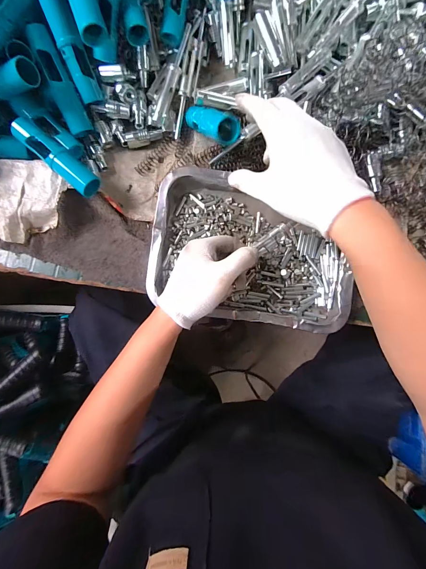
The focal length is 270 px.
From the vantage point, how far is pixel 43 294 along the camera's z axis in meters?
0.773

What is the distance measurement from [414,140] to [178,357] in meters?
0.523

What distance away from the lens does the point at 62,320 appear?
1.815ft

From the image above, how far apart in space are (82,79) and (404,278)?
1.424ft

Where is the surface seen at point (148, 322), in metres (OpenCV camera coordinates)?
(-0.071, 0.041, 0.296)

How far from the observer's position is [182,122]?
0.386m

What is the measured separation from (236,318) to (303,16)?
1.438ft

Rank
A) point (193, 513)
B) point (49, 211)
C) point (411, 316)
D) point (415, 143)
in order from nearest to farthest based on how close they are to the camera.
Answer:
point (193, 513)
point (411, 316)
point (49, 211)
point (415, 143)

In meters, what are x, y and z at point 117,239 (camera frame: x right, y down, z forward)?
(-0.135, -0.063, 0.374)

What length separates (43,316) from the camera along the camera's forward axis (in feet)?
1.806

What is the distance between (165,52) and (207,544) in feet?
1.822

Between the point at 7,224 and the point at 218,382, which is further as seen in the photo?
the point at 218,382

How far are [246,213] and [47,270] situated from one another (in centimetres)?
28.5

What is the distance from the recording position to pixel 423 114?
1.201ft

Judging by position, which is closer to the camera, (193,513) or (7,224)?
(193,513)

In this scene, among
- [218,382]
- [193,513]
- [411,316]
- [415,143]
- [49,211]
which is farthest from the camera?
[218,382]

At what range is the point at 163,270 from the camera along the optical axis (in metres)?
0.355

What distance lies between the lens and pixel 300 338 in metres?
0.918

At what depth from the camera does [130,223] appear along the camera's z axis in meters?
0.376

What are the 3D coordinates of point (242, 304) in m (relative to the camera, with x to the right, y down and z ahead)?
(0.038, 0.025, 0.361)

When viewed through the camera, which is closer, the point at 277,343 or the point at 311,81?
the point at 311,81

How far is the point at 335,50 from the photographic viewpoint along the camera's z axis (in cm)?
37.7

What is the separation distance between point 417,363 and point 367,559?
0.166m
